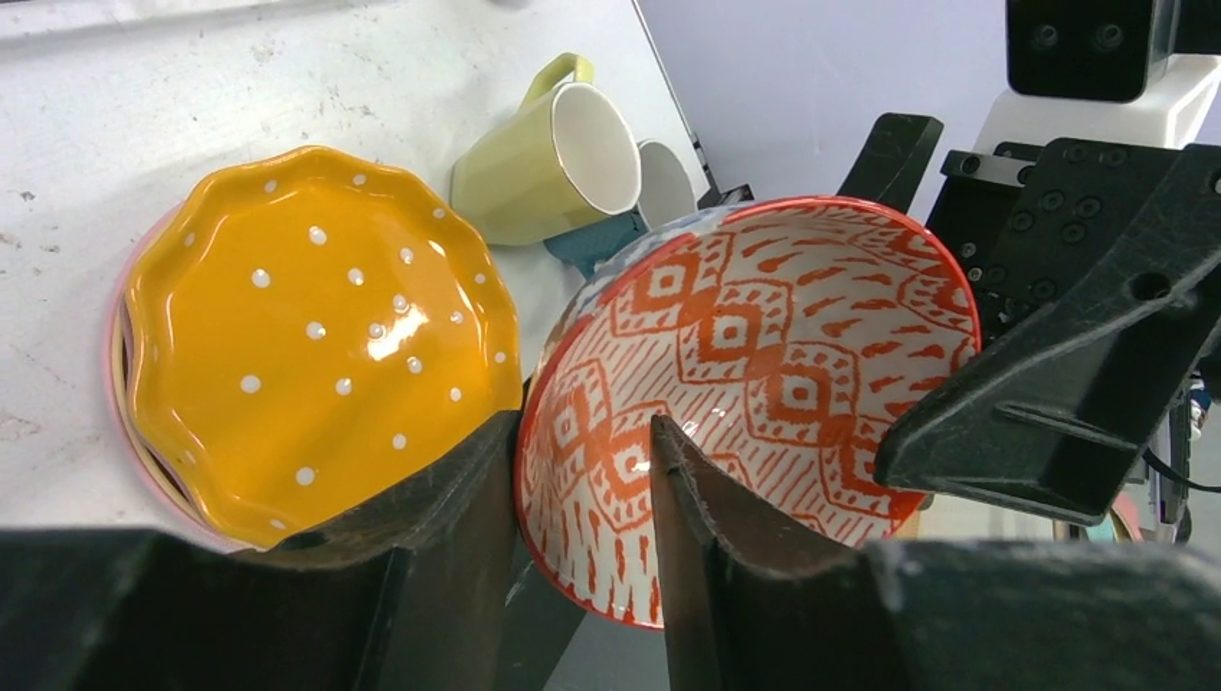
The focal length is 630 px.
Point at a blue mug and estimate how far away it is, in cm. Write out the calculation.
Pixel: (586, 245)
Opposite edges: (578, 269), (681, 162)
Size in pixels = sqrt((681 - 578)^2 + (269 - 162)^2) = 149 px
Physical size: about 11.2 cm
Distance = focal length * physical size / size in pixels = 630 * 11.2 / 149 = 47.4 cm
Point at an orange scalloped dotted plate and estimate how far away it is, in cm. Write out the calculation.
Pixel: (320, 305)
Opposite edges: (134, 424), (474, 232)
Size in pixels = sqrt((474 - 134)^2 + (424 - 232)^2) = 390 px
Physical size: about 18.9 cm
Distance = focal length * physical size / size in pixels = 630 * 18.9 / 390 = 30.5 cm
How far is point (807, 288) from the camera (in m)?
0.172
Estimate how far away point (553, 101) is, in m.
0.352
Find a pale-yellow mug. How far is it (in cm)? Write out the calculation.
Pixel: (544, 180)
Opposite edges: (507, 122), (606, 216)
Size in pixels = sqrt((606 - 507)^2 + (216 - 122)^2) = 137 px
Physical size: about 8.3 cm
Distance = focal length * physical size / size in pixels = 630 * 8.3 / 137 = 38.2 cm
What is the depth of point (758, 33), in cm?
68.1
